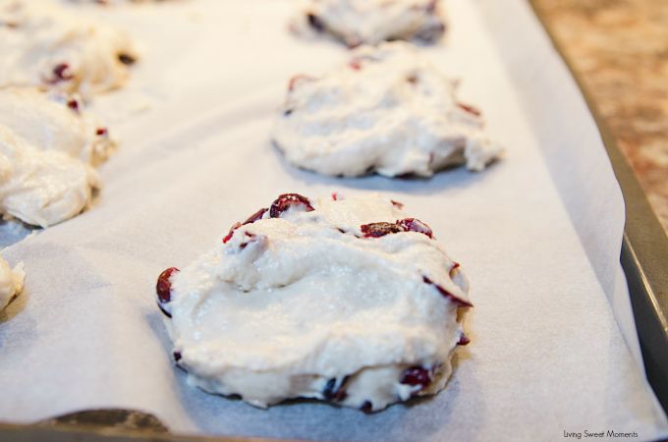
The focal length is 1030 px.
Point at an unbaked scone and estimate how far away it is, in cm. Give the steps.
Pixel: (318, 305)
Opposite edges: (165, 311), (466, 300)
Size in pixels = √((466 - 165)² + (311 - 300)²) = 301 px
Physical size ≈ 7.1 cm
Depth = focal length × physical size / size in pixels = 1030 × 7.1 / 301 = 24.3 cm
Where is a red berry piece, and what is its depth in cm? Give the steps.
Pixel: (448, 294)
Opposite edges: (422, 278), (473, 305)
Size in pixels = √((473 - 422)² + (305 - 278)²) = 58 px
Physical size ≈ 1.3 cm
Depth = focal length × physical size / size in pixels = 1030 × 1.3 / 58 = 23.1 cm
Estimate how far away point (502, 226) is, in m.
0.300
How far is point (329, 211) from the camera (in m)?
0.266
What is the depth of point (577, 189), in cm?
30.6
